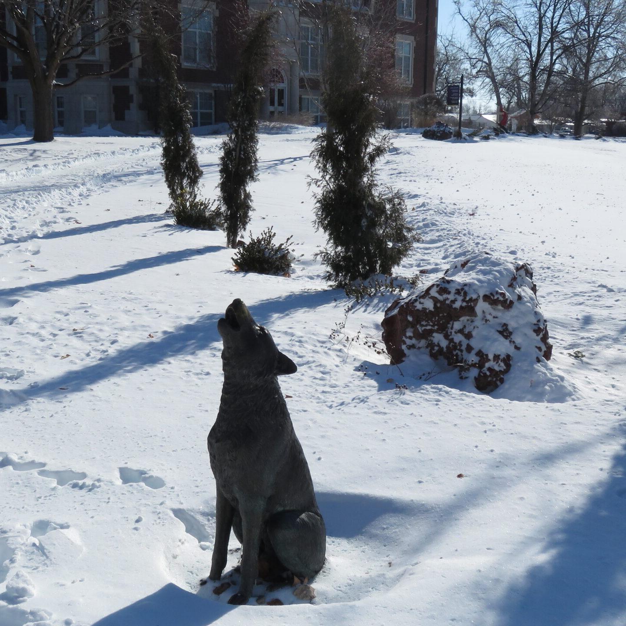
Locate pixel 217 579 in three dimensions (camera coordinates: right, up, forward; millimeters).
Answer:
(-437, -1216, 2973)

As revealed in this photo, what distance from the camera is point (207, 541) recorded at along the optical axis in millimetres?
3434

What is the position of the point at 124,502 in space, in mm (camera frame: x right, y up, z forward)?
(-1032, -1037, 3572)

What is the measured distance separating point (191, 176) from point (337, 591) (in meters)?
11.6

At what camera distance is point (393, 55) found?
124 ft

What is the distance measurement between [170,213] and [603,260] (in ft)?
27.3

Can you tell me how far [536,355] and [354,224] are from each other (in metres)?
3.33

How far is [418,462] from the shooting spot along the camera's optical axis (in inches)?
164

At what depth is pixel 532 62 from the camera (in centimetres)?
4716

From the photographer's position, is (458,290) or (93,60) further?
(93,60)

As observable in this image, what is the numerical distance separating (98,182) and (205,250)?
787 cm

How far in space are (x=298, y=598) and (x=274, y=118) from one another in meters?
34.7

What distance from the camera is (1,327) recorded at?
624cm

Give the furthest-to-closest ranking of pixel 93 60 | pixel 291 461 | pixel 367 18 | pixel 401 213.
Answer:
pixel 93 60
pixel 367 18
pixel 401 213
pixel 291 461

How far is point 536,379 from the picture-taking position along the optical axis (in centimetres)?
549

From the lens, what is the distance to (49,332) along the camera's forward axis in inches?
245

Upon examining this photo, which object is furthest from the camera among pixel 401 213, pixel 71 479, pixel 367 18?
pixel 367 18

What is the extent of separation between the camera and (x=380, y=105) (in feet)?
104

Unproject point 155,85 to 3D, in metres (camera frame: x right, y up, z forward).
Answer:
(-7.71, 11.11, 31.91)

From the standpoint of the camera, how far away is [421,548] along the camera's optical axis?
3283 millimetres

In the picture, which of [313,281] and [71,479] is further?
[313,281]

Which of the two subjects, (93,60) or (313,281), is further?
(93,60)

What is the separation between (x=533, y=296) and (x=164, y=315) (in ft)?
12.2
